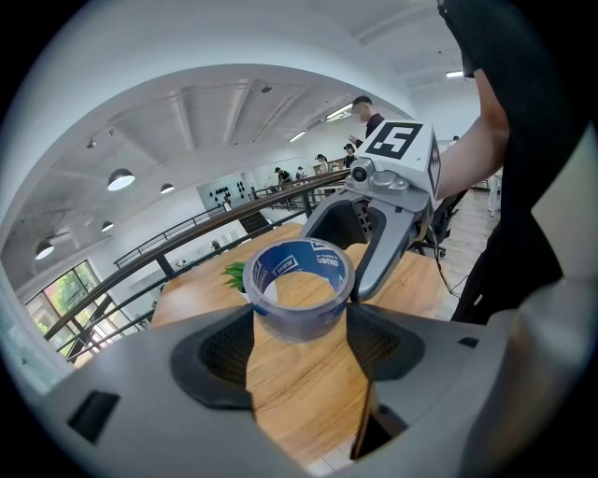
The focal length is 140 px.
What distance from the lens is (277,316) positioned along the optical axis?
0.085 m

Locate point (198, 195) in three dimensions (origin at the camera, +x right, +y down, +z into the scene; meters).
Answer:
(-4.339, -1.823, 5.175)

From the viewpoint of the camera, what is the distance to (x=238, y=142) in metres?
5.169

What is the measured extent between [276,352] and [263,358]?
1.24 inches

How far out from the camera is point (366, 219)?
0.596 feet

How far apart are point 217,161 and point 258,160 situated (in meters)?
1.812

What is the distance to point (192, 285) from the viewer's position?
2.014ft

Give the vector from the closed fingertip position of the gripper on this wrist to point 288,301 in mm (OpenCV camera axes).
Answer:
(-44, 141, 301)

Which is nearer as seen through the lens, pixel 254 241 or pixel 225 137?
pixel 254 241

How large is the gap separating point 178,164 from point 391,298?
699.9 centimetres

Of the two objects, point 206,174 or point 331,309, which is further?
point 206,174

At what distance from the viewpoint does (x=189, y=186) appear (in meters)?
4.817

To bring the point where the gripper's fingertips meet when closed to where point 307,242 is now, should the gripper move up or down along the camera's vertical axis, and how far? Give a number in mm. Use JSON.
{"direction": "up", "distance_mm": 49}

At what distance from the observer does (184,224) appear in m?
5.061

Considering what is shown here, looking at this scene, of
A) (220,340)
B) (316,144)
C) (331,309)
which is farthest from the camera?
(316,144)

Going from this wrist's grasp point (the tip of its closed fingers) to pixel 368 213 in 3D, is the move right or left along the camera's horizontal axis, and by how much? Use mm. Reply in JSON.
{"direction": "right", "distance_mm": 66}

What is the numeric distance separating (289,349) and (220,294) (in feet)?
1.235

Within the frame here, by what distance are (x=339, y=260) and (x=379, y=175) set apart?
4.01 inches

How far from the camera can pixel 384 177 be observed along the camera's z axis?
0.419 ft

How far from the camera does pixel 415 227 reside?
0.127 m

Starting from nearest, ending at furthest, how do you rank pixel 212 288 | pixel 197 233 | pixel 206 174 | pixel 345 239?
pixel 345 239
pixel 212 288
pixel 197 233
pixel 206 174

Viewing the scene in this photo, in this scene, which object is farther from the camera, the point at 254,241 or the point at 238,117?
the point at 238,117

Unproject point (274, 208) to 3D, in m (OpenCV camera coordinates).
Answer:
(-1.008, -1.159, 5.448)

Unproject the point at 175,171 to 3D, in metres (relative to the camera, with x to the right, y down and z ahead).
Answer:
(-4.909, -2.636, 4.186)

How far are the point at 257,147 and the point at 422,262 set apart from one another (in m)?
7.127

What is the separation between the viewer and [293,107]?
11.949 feet

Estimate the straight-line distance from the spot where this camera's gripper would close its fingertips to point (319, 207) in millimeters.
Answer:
121
